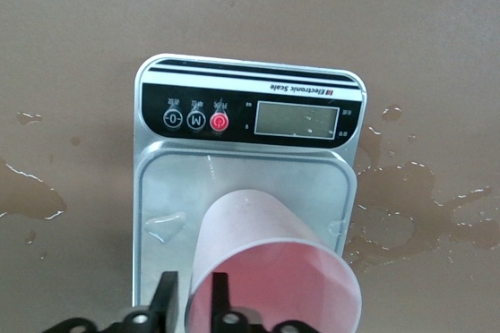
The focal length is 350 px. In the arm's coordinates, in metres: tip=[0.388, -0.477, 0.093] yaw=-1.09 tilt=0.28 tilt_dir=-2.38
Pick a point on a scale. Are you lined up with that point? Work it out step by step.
Scale: pixel (236, 172)
Spot straight below the gripper: (194, 294)
Error right in the image ~ 0.031 m
Error up in the image ~ 0.033 m
Image right, in the arm's axes = (cos(yaw), sin(yaw)) = (cos(-1.09), sin(-1.09)) = (0.462, -0.887)
Image up, in the arm's axes = (-sin(yaw), cos(yaw)) = (0.887, 0.462)
Move = error right * image right + error up * image up = 0.031 * (0.462, -0.887) + 0.033 * (0.887, 0.462) = (0.044, -0.012) m
Goal = tip + move = (0.388, -0.477) + (0.044, -0.012) = (0.432, -0.489) m
Length of the move = sqrt(0.044**2 + (-0.012)**2) = 0.046 m
Lined up (within 0.02 m)? 0.046 >= 0.02, so no
